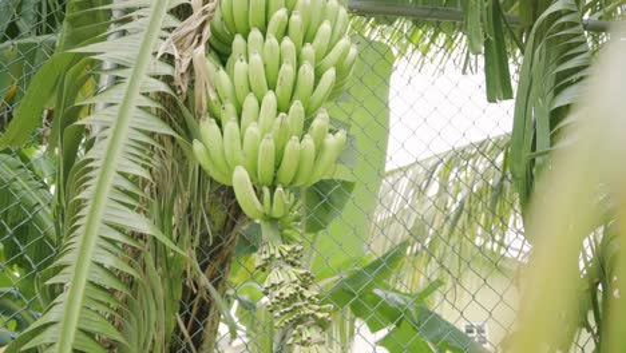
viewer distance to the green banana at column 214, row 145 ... 2.5 meters
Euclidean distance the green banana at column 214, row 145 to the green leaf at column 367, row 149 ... 1.4 meters
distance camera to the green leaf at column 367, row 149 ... 3.8 meters
